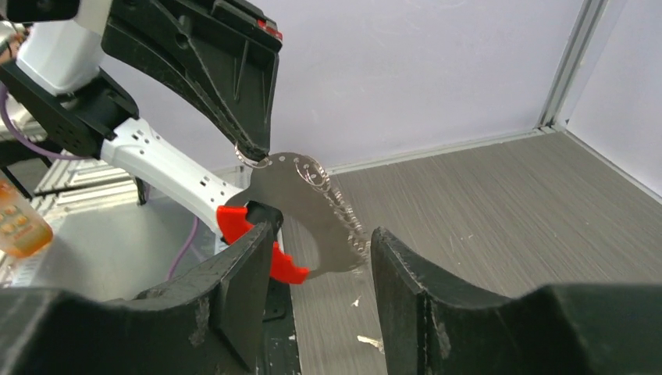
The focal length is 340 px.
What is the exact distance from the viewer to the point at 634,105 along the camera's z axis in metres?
0.673

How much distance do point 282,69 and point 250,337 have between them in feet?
2.115

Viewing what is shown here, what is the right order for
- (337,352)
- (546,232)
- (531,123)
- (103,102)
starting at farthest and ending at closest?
(531,123)
(546,232)
(337,352)
(103,102)

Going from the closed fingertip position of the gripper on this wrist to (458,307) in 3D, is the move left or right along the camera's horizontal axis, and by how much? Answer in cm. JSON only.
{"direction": "right", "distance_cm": 2.3}

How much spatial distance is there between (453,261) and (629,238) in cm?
30.6

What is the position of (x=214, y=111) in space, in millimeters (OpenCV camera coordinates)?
(-70, -50, 209)

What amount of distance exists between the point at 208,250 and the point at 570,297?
65.4 cm

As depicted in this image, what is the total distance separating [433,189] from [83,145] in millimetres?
600

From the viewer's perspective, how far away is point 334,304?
0.529 meters

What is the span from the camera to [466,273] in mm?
551

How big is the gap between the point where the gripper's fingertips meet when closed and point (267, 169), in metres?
0.076

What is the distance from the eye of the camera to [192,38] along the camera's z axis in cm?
20.0

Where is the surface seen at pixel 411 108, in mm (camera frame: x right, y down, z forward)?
(198, -195, 796)

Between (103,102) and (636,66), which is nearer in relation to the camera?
(103,102)

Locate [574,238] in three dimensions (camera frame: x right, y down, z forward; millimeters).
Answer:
(430, 82, 581)

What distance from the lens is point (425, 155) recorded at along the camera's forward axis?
789 millimetres

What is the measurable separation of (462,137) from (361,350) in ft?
2.061

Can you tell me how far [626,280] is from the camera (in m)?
0.516

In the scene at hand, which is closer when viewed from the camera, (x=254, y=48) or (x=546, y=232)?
(x=254, y=48)

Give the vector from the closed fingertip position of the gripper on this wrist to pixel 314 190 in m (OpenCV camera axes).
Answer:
(-0.005, -0.019, 0.065)

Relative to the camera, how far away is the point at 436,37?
695mm

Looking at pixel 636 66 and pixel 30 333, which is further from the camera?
pixel 636 66

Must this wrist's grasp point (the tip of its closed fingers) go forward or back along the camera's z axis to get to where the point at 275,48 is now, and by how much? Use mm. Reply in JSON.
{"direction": "forward", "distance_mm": 88}

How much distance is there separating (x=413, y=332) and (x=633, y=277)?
2.111 feet

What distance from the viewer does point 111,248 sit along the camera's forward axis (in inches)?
25.77

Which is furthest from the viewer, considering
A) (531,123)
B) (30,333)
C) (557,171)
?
(531,123)

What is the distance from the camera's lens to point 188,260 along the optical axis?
0.617 metres
